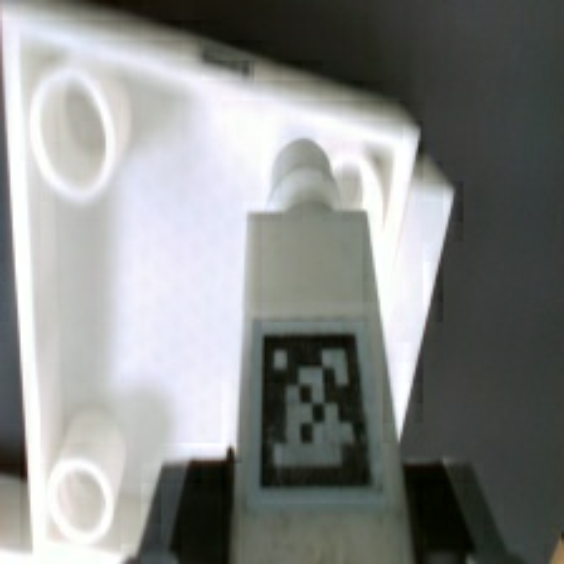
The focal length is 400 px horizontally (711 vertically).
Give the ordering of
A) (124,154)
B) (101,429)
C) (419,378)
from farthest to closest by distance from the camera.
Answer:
(419,378), (101,429), (124,154)

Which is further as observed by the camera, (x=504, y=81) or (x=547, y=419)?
(x=547, y=419)

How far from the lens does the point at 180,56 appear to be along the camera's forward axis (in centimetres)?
16.4

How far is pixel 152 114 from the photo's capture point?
0.180 metres

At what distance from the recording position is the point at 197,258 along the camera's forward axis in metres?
0.198

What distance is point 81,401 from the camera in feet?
0.697

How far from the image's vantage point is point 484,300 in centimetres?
22.1

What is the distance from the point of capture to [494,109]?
19.5cm

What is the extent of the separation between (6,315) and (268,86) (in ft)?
0.497

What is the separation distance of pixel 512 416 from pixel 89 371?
0.244 m

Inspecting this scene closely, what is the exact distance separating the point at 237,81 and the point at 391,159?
2.72 inches

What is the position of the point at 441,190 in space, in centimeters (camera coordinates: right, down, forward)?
(7.0, -2.2, 17.9)

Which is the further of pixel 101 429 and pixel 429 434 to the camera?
pixel 429 434

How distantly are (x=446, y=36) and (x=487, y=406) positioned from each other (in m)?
0.128

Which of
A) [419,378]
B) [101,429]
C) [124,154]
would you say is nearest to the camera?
[124,154]

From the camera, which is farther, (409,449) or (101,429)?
(409,449)

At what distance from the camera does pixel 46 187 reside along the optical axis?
18.1 cm

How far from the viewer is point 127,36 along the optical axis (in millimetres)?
162

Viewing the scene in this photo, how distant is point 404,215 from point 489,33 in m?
0.064

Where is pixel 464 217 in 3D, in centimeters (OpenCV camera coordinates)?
(9.3, -1.8, 20.8)

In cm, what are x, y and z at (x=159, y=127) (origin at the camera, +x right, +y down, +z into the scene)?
(-5.7, -3.9, 18.1)

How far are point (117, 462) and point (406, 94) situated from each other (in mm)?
182

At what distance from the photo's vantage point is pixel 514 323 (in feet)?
0.743
